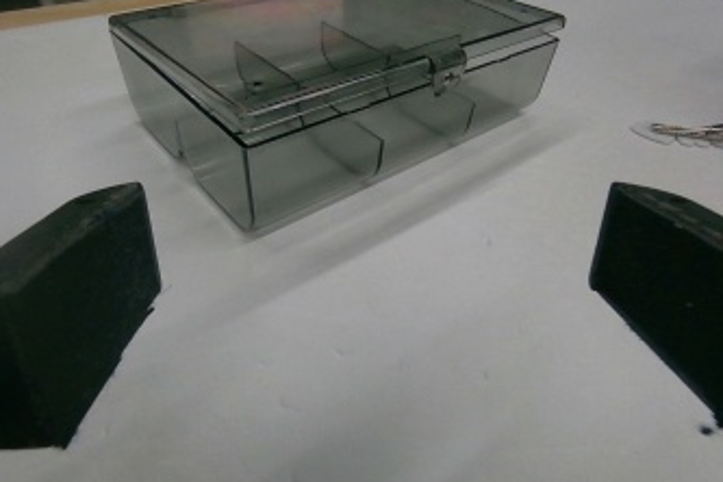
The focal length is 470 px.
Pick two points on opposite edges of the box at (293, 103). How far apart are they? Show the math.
Actual size ≈ 20.8 cm
Endpoints: (149, 128), (550, 61)
Size in pixels = √((550 - 149)² + (128 - 61)²) = 407 px
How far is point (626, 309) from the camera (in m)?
0.082
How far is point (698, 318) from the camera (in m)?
0.068
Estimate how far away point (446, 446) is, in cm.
12.9
